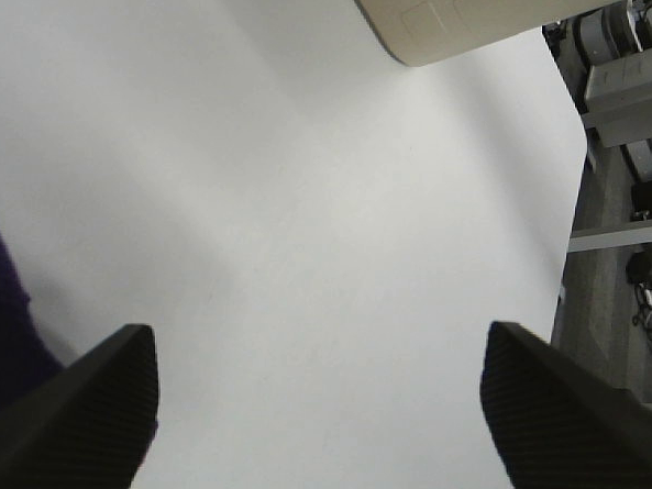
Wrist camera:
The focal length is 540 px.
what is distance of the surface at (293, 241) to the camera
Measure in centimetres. ~24.5 centimetres.
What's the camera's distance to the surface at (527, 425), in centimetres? ~10.3 centimetres.
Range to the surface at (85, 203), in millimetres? ~179 millimetres.
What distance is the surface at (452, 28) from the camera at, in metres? ~0.293 metres.
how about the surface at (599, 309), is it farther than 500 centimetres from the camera No.
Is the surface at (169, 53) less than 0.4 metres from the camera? Yes.
